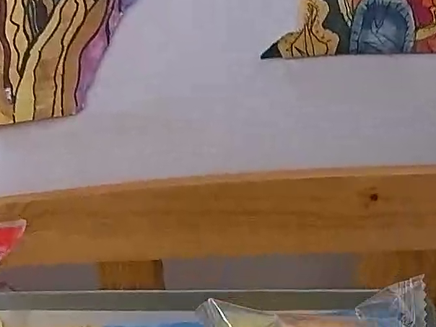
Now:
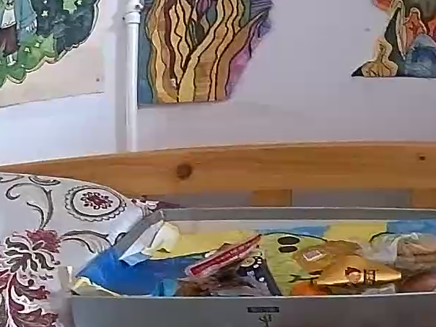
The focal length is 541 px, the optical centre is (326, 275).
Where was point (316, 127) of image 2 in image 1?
[208, 146]
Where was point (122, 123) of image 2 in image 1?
out of view
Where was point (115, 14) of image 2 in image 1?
out of view
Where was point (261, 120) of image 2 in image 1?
[126, 140]
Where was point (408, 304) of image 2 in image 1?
out of view
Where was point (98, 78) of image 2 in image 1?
out of view
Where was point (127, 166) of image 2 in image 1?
out of view
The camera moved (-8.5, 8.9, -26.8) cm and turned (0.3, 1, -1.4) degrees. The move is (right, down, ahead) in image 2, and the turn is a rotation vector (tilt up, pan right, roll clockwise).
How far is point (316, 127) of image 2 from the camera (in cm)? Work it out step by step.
Same point in image 1: (208, 146)
Lens distortion: too large to triangulate
Depth ≈ 67.9 cm
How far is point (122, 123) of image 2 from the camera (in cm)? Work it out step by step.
Same point in image 1: out of view, so can't triangulate
Depth ≈ 68.5 cm
